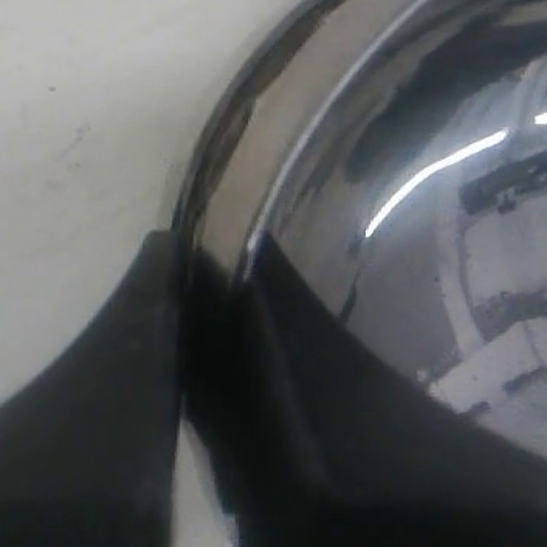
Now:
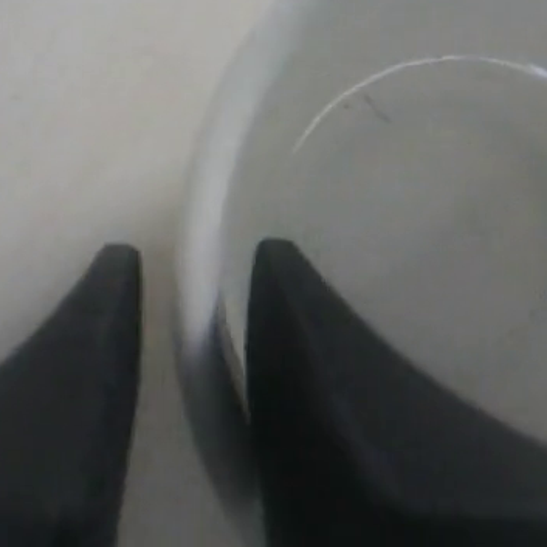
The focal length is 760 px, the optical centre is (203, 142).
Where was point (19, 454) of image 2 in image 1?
on the gripper
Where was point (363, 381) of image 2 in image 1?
on the gripper
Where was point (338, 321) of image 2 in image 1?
on the gripper
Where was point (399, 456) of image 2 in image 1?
on the gripper
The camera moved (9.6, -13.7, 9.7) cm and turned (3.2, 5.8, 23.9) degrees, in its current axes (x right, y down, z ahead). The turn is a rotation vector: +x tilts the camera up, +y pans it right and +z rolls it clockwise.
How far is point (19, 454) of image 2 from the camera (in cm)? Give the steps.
Same point in image 1: it moves with the camera, so can't triangulate
Estimated depth: about 6.2 cm
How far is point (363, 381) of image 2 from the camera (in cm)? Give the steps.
Same point in image 1: it moves with the camera, so can't triangulate
Estimated depth: about 7.7 cm
